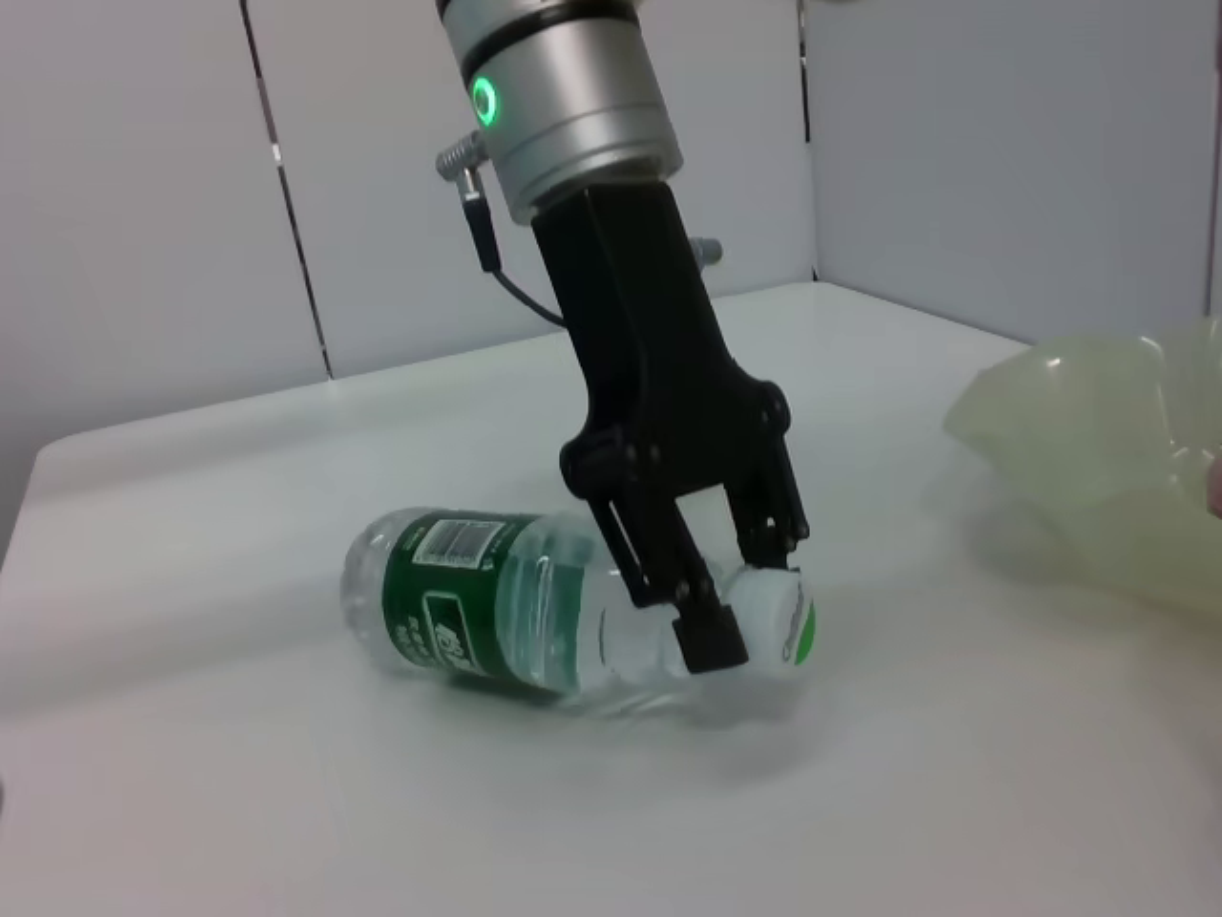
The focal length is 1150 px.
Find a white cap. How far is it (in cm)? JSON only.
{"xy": [770, 602], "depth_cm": 34.4}
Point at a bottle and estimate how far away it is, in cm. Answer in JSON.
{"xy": [520, 600], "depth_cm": 38.2}
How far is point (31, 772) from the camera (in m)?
0.41
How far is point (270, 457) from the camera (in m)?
0.70
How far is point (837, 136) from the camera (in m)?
0.88
